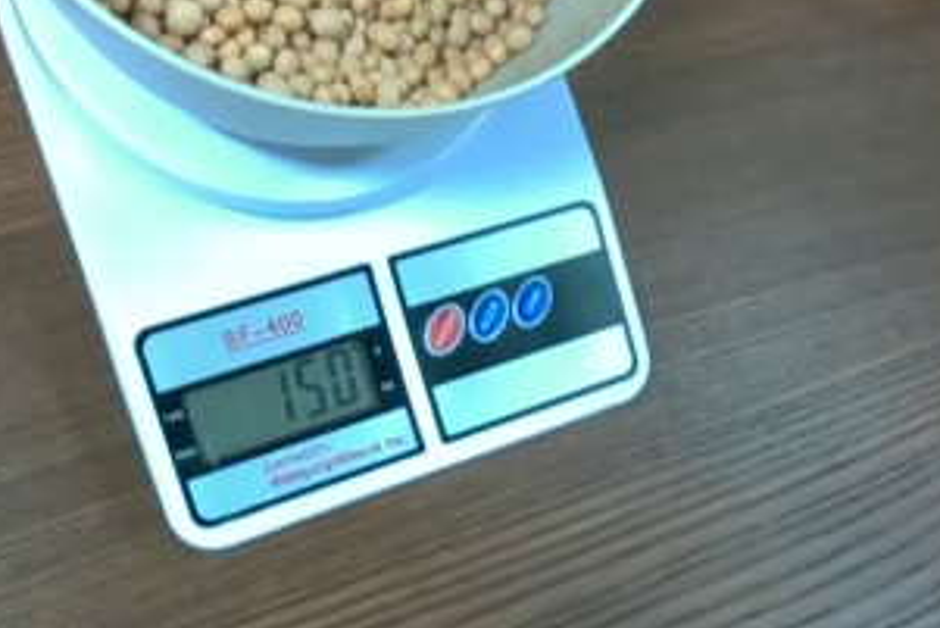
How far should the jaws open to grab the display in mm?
21 millimeters.
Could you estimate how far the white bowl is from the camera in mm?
215 millimeters.
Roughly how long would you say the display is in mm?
51 millimeters.
